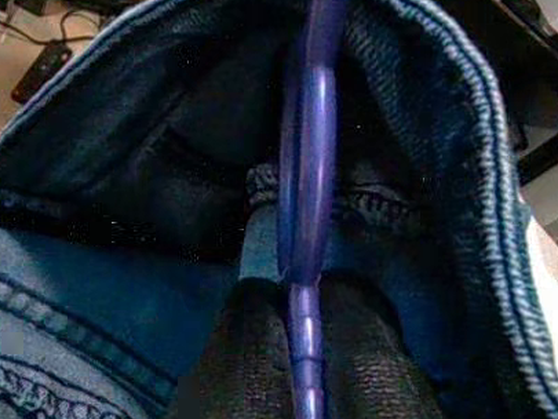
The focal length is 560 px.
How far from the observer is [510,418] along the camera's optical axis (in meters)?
0.072

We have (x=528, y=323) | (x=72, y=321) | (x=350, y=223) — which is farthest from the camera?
(x=72, y=321)

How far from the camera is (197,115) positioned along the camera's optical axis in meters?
0.118

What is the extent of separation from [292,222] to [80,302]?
92 mm

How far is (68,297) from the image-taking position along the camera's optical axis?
0.504 feet

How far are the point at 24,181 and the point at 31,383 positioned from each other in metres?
0.053

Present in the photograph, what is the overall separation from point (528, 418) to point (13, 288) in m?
0.132

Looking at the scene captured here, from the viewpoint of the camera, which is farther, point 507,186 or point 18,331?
point 18,331

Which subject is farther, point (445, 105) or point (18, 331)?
point (18, 331)

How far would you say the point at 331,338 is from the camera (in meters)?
0.074

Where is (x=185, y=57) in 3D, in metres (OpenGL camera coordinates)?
(-0.017, 0.028, -0.102)

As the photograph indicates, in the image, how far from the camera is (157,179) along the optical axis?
13.7cm

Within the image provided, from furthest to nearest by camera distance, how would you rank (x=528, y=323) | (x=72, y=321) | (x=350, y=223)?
(x=72, y=321) > (x=350, y=223) > (x=528, y=323)

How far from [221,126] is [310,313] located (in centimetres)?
5.6

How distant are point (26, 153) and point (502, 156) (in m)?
0.105

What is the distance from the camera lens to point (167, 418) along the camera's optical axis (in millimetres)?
66

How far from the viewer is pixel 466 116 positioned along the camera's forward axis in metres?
0.073

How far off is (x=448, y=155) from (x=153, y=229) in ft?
0.316

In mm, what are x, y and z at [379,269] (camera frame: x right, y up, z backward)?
(19, -11, -106)

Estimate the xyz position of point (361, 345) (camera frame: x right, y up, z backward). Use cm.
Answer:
(1.0, -1.7, -7.0)

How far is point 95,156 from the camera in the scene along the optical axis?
0.127 meters

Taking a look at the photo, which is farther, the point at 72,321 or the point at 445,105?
the point at 72,321

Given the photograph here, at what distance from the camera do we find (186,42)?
0.099 m
